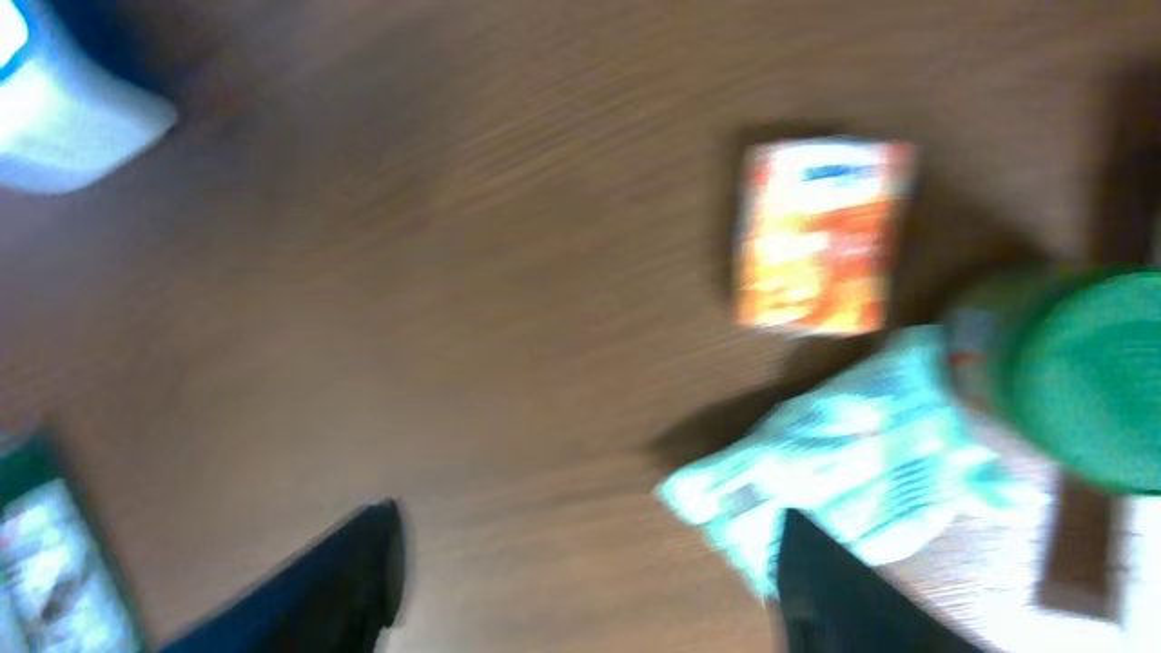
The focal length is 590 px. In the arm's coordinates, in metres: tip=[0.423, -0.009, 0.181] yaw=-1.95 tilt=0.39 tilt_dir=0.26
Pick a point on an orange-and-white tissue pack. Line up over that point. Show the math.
Orange-and-white tissue pack: pixel (828, 184)
Going straight down, the gripper lands at: (675, 352)
Error right in the picture ≈ 0.061 m
Error up in the picture ≈ 0.075 m
Picture right, in the arm's axes = (cos(yaw), sin(yaw)) = (cos(-1.95), sin(-1.95)) = (-0.370, -0.929)
Picture up, in the arm's axes = (-sin(yaw), cos(yaw)) = (0.929, -0.370)
Move = error right · picture right + error up · picture up = 0.061 · (-0.370, -0.929) + 0.075 · (0.929, -0.370) = (0.047, -0.084) m
Goal = tip + move = (0.423, -0.009) + (0.047, -0.084) = (0.470, -0.093) m
Distance to move = √(0.047² + (-0.084)²) = 0.096 m
Lined up before the move (within 0.02 m)? 0.096 ≥ 0.02, so no
